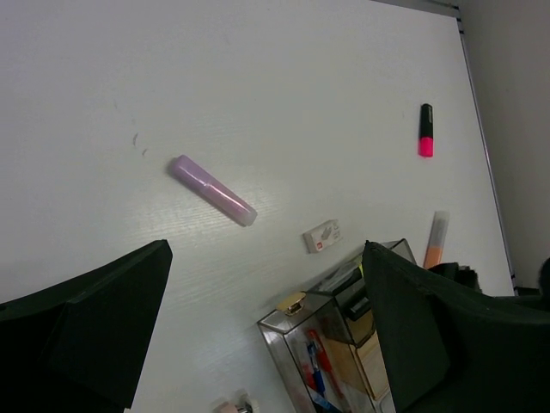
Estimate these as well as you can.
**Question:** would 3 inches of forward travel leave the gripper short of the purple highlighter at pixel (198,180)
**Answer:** Yes

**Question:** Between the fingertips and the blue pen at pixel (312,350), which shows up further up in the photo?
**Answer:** The fingertips

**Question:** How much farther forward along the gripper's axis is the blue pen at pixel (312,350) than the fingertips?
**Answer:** 6.1 centimeters

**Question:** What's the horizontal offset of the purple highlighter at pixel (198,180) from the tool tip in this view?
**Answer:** Left by 8.3 centimeters

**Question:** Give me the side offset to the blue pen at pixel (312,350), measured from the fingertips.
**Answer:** Right by 5.3 centimeters

